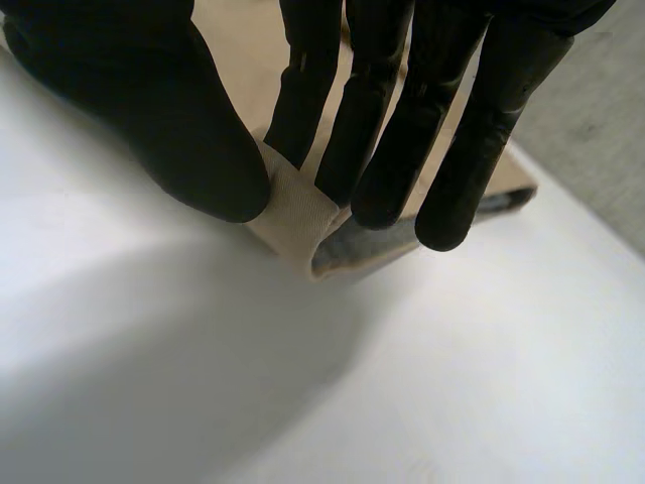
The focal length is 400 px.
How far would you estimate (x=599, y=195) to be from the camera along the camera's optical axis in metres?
0.555

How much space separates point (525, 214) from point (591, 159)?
7.94 inches

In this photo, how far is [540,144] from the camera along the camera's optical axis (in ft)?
1.922

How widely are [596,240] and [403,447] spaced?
19.28 inches

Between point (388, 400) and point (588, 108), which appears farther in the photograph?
point (588, 108)

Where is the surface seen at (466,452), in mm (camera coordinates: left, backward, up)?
(-62, -165, -90)

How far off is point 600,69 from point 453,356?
53.0 cm

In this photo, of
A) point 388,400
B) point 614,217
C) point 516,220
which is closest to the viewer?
point 388,400

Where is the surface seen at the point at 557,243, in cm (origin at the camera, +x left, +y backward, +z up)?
(-26.2, -43.3, -0.5)

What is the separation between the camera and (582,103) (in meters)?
0.542

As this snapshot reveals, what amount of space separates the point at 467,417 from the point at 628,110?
1.759 ft

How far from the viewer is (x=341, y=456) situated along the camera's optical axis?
13.9 centimetres

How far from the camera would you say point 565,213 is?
51.6 centimetres

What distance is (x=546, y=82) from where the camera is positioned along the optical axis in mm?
563

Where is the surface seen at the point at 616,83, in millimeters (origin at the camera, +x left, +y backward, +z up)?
(-389, -515, 204)

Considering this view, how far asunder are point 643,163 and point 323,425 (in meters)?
0.588

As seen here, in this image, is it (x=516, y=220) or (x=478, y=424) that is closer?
(x=478, y=424)

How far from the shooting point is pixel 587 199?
564 millimetres

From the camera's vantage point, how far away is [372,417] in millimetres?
154

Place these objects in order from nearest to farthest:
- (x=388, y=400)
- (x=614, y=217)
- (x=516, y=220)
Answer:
(x=388, y=400) → (x=516, y=220) → (x=614, y=217)

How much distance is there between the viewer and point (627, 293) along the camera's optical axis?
44.7cm
